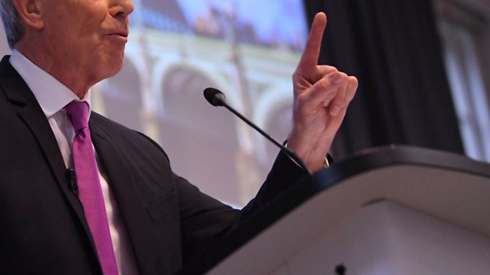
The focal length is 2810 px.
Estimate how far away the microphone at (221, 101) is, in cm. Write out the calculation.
Edges: (206, 87), (308, 173)
Physical size parallel to the image plane ≈ 17.5 cm
Size in the image = √((308 − 206)² + (173 − 87)²) = 133 px
Distance from the camera = focal length × physical size / size in the image = 2810 × 17.5 / 133 = 369.7 cm
